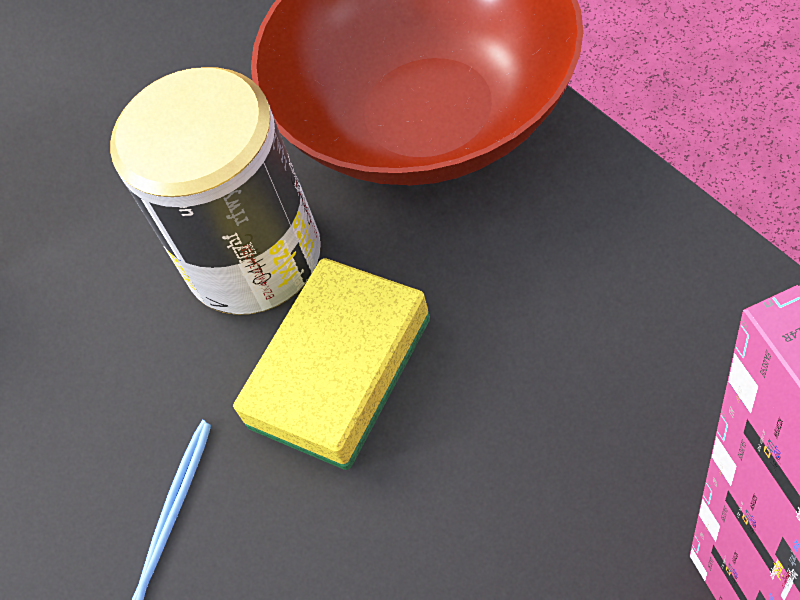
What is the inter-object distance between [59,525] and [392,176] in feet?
0.752

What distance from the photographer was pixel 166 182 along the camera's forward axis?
462 millimetres

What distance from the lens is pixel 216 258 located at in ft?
1.653

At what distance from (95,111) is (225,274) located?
19.3 cm

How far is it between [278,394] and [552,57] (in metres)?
0.233

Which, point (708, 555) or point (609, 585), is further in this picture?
point (609, 585)

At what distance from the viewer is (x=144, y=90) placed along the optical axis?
0.493m

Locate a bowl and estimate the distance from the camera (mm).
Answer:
(414, 80), 612 mm

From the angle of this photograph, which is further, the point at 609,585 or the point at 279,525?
the point at 279,525

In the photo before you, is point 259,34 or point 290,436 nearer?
point 290,436

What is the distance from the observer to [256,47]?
57.2 cm

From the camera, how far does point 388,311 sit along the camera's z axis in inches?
20.10

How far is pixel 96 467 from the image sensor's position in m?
0.521

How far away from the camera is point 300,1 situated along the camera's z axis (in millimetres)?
598

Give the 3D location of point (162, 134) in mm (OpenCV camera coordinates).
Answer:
(-105, -73, 477)

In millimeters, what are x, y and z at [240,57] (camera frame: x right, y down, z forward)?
(-97, -147, 650)

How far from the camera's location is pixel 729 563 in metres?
0.398

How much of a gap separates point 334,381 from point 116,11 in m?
0.332
